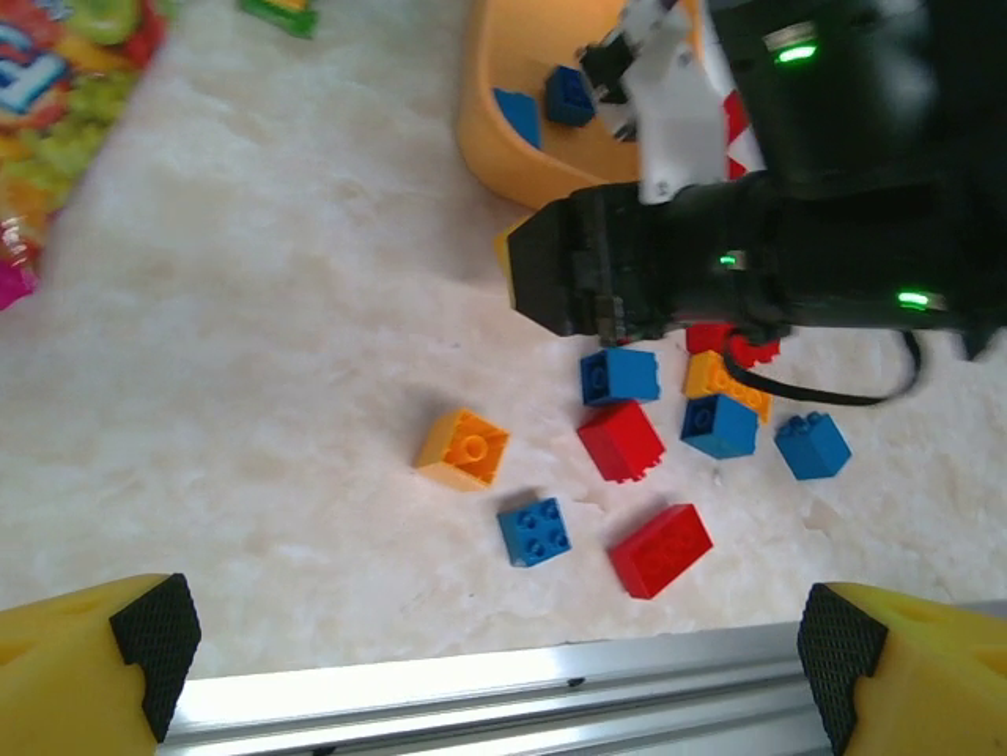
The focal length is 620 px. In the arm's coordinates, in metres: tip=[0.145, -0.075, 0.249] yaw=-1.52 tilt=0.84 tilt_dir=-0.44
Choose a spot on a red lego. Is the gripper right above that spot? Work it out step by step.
Red lego: at (666, 547)
Spot straight below the gripper: (270, 565)
Offset right in the image ≈ 0.231 m
Offset up in the image ≈ 0.010 m
Image right, in the arm's axes = (cos(yaw), sin(yaw)) = (cos(-1.52), sin(-1.52)) = (0.051, -0.999)
Image up, in the arm's axes = (-sin(yaw), cos(yaw)) = (0.999, 0.051)
Move = offset right × image right + offset up × image up = 0.231 × (0.051, -0.999) + 0.010 × (0.999, 0.051) = (0.022, -0.230) m
Goal = tip + move = (0.145, -0.075) + (0.022, -0.230) = (0.167, -0.305) m
Distance to move = √(0.022² + (-0.230)²) = 0.231 m
Lined up (within 0.02 m)? 0.231 ≥ 0.02, so no
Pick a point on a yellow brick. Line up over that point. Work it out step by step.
Yellow brick: at (708, 378)
Spot straight below the gripper: (270, 565)
Offset right in the image ≈ 0.277 m
Offset up in the image ≈ 0.124 m
Image right, in the arm's axes = (cos(yaw), sin(yaw)) = (cos(-1.52), sin(-1.52)) = (0.051, -0.999)
Image up, in the arm's axes = (-sin(yaw), cos(yaw)) = (0.999, 0.051)
Move = offset right × image right + offset up × image up = 0.277 × (0.051, -0.999) + 0.124 × (0.999, 0.051) = (0.138, -0.270) m
Goal = tip + move = (0.145, -0.075) + (0.138, -0.270) = (0.283, -0.345) m
Distance to move = √(0.138² + (-0.270)²) = 0.303 m
Lined up before the move (within 0.02 m)? 0.303 ≥ 0.02, so no
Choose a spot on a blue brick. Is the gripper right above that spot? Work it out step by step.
Blue brick: at (532, 528)
Spot straight below the gripper: (270, 565)
Offset right in the image ≈ 0.134 m
Offset up in the image ≈ 0.020 m
Image right, in the arm's axes = (cos(yaw), sin(yaw)) = (cos(-1.52), sin(-1.52)) = (0.051, -0.999)
Image up, in the arm's axes = (-sin(yaw), cos(yaw)) = (0.999, 0.051)
Move = offset right × image right + offset up × image up = 0.134 × (0.051, -0.999) + 0.020 × (0.999, 0.051) = (0.027, -0.133) m
Goal = tip + move = (0.145, -0.075) + (0.027, -0.133) = (0.172, -0.208) m
Distance to move = √(0.027² + (-0.133)²) = 0.136 m
Lined up (within 0.02 m)? 0.136 ≥ 0.02, so no
